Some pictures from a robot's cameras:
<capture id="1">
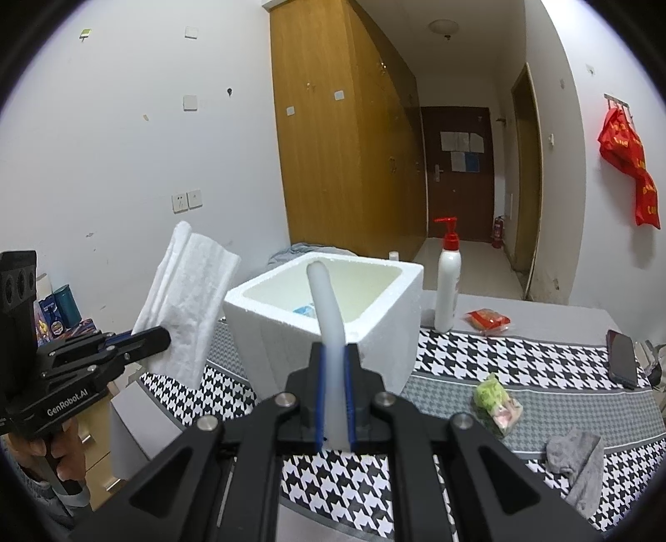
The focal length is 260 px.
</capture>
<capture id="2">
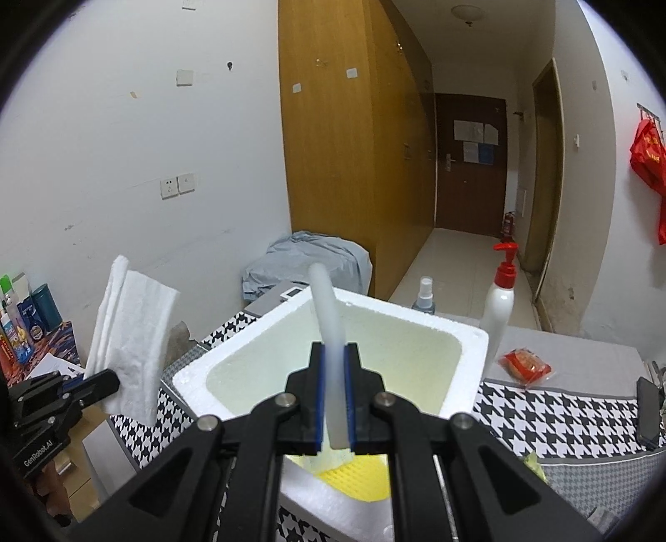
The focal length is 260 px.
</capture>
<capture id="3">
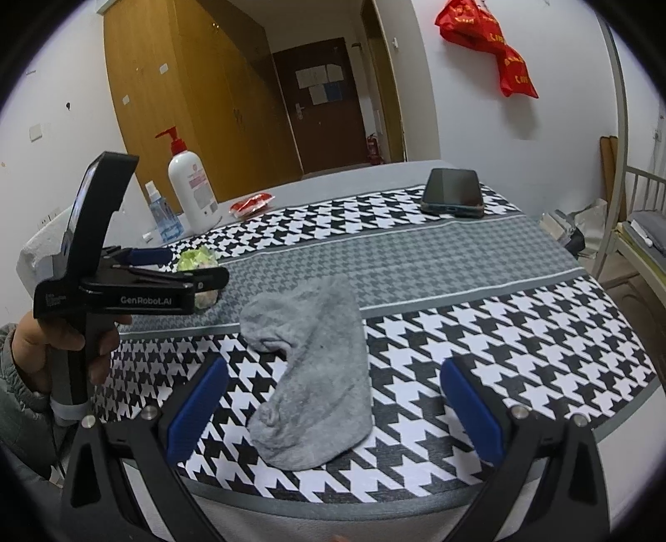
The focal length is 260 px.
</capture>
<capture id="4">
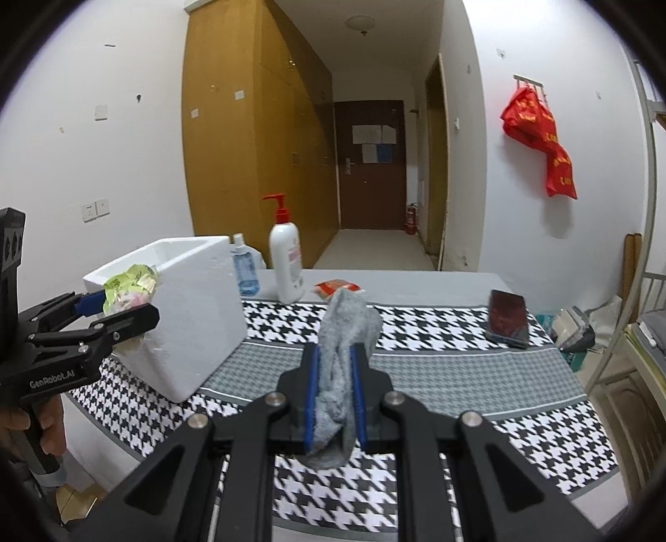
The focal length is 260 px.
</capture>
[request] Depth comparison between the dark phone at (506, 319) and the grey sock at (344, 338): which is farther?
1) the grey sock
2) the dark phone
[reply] 2) the dark phone
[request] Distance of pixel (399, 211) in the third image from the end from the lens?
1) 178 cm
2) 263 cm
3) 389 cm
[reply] 1) 178 cm
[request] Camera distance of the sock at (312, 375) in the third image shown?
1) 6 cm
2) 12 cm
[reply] 2) 12 cm
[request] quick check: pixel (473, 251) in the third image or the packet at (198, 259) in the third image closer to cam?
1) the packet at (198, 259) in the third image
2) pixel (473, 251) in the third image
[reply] 2) pixel (473, 251) in the third image
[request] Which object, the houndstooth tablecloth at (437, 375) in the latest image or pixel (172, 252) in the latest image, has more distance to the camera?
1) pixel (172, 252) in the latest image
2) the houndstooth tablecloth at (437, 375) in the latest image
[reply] 1) pixel (172, 252) in the latest image
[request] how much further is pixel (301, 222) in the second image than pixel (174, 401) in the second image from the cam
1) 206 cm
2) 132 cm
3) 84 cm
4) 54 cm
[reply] 2) 132 cm
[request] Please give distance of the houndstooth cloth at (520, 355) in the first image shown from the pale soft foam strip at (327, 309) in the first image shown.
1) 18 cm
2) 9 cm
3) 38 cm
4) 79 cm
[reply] 3) 38 cm
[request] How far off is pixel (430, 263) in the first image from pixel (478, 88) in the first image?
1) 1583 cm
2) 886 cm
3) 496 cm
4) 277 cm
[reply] 4) 277 cm
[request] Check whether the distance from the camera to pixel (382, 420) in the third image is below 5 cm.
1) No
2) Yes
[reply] 1) No
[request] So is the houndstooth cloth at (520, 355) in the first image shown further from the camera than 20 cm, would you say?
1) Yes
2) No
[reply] 1) Yes
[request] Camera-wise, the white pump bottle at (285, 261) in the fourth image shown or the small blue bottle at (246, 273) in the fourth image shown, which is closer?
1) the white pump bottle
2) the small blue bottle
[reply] 1) the white pump bottle
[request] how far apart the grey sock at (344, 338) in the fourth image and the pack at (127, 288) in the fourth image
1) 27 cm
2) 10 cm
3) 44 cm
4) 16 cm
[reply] 4) 16 cm
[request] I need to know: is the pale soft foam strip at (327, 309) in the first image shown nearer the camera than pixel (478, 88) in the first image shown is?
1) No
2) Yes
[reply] 2) Yes
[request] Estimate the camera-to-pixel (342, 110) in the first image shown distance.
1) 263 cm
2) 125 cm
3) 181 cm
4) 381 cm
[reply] 2) 125 cm
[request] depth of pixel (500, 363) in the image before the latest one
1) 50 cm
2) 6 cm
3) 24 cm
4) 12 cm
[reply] 4) 12 cm
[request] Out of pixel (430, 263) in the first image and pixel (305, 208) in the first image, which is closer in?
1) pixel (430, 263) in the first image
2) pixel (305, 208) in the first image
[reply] 2) pixel (305, 208) in the first image
